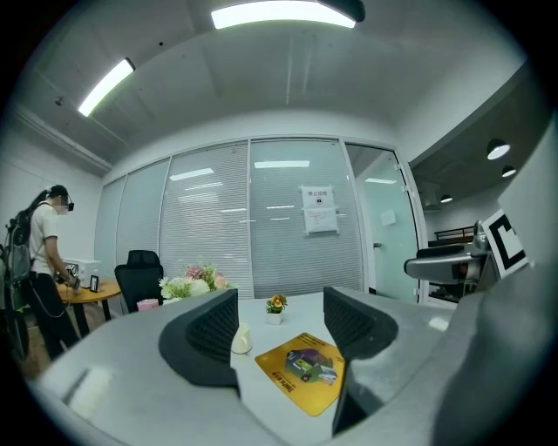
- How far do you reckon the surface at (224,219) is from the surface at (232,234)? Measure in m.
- 0.17 metres
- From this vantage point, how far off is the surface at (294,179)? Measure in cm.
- 125 centimetres
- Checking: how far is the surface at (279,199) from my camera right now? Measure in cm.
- 122 centimetres
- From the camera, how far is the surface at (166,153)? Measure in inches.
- 52 inches
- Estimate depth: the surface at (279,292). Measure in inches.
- 43 inches
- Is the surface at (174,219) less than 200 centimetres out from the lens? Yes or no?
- yes
